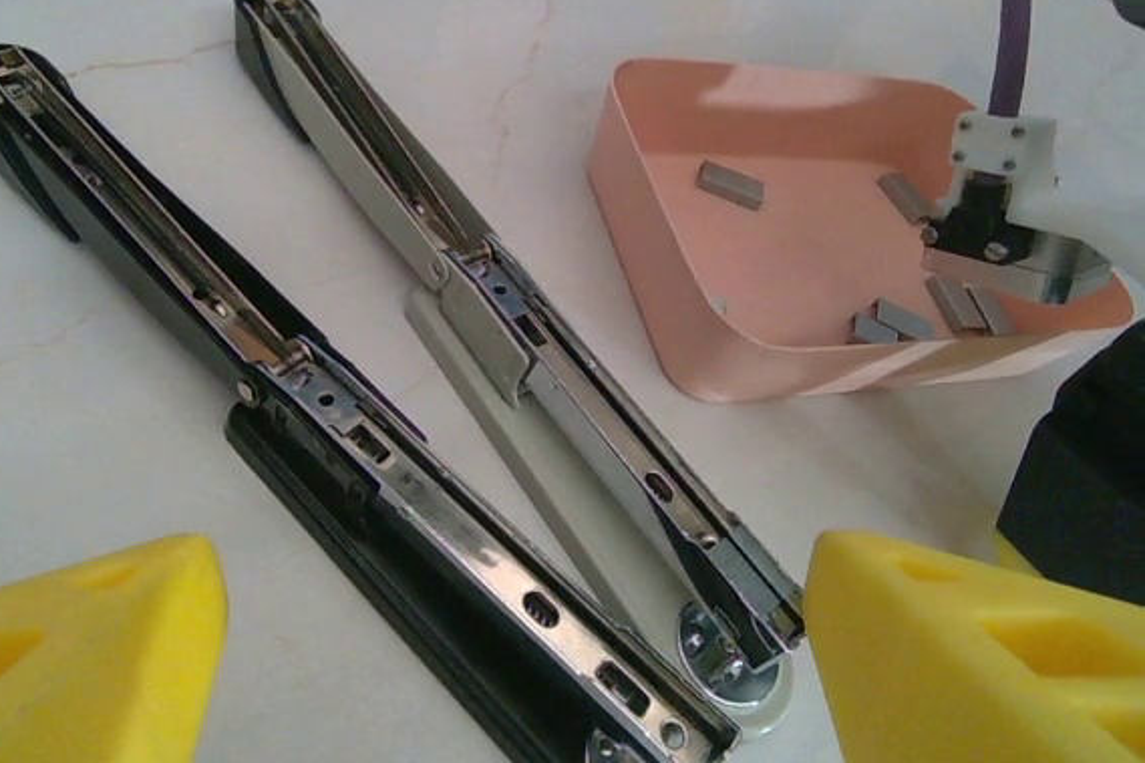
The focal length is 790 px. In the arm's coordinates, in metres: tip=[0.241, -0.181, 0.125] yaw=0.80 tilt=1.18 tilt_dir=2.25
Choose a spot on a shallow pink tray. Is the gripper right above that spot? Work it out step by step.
Shallow pink tray: pixel (749, 298)
Going straight down, the gripper lands at: (378, 753)
Error right in the image ~ 0.121 m
Error up in the image ~ 0.150 m
Image right, in the arm's axes = (cos(yaw), sin(yaw)) = (cos(0.80), sin(0.80)) = (0.697, 0.717)
Image up, in the arm's axes = (-sin(yaw), cos(yaw)) = (-0.717, 0.697)
Move = error right * image right + error up * image up = 0.121 * (0.697, 0.717) + 0.150 * (-0.717, 0.697) = (-0.023, 0.191) m
Goal = tip + move = (0.241, -0.181) + (-0.023, 0.191) = (0.218, 0.010) m
Length of the move = sqrt((-0.023)**2 + 0.191**2) = 0.192 m
Lined up (within 0.02 m)? 0.192 >= 0.02, so no
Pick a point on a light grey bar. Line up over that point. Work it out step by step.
Light grey bar: pixel (717, 180)
Going straight down, the gripper lands at: (378, 753)
Error right in the image ~ 0.115 m
Error up in the image ~ 0.205 m
Image right, in the arm's axes = (cos(yaw), sin(yaw)) = (cos(0.80), sin(0.80)) = (0.697, 0.717)
Image up, in the arm's axes = (-sin(yaw), cos(yaw)) = (-0.717, 0.697)
Move = error right * image right + error up * image up = 0.115 * (0.697, 0.717) + 0.205 * (-0.717, 0.697) = (-0.067, 0.225) m
Goal = tip + move = (0.241, -0.181) + (-0.067, 0.225) = (0.174, 0.044) m
Length of the move = sqrt((-0.067)**2 + 0.225**2) = 0.235 m
Lined up to begin with (within 0.02 m)? 0.235 >= 0.02, so no
